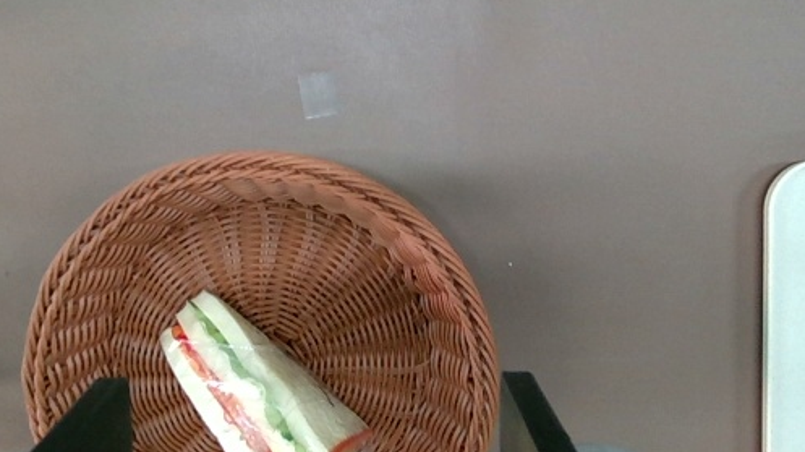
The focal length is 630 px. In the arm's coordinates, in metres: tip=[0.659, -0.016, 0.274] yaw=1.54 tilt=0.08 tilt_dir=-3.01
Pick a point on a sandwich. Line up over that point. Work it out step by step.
Sandwich: pixel (258, 404)
Going straight down, the gripper lands at: (341, 202)
Gap right in the picture ~ -0.047 m
Gap up in the picture ~ -0.105 m
Picture right, in the arm's axes = (cos(yaw), sin(yaw)) = (cos(1.54), sin(1.54)) = (0.031, 1.000)
Picture up, in the arm's axes = (-sin(yaw), cos(yaw)) = (-1.000, 0.031)
Move = gap right * picture right + gap up * picture up = -0.047 * (0.031, 1.000) + (-0.105) * (-1.000, 0.031) = (0.104, -0.050) m
Target = tip + move = (0.659, -0.016) + (0.104, -0.050) = (0.763, -0.066) m
Length of the move = sqrt(0.104**2 + (-0.050)**2) = 0.115 m
Lined up already (within 0.02 m)? 0.115 >= 0.02, so no
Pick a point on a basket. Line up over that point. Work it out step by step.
Basket: pixel (370, 250)
Going straight down, the gripper lands at: (341, 202)
Gap right in the picture ~ 0.018 m
Gap up in the picture ~ -0.037 m
Picture right, in the arm's axes = (cos(yaw), sin(yaw)) = (cos(1.54), sin(1.54)) = (0.031, 1.000)
Picture up, in the arm's axes = (-sin(yaw), cos(yaw)) = (-1.000, 0.031)
Move = gap right * picture right + gap up * picture up = 0.018 * (0.031, 1.000) + (-0.037) * (-1.000, 0.031) = (0.038, 0.017) m
Target = tip + move = (0.659, -0.016) + (0.038, 0.017) = (0.697, 0.001) m
Length of the move = sqrt(0.038**2 + 0.017**2) = 0.042 m
Lined up already (within 0.02 m)? 0.042 >= 0.02, so no
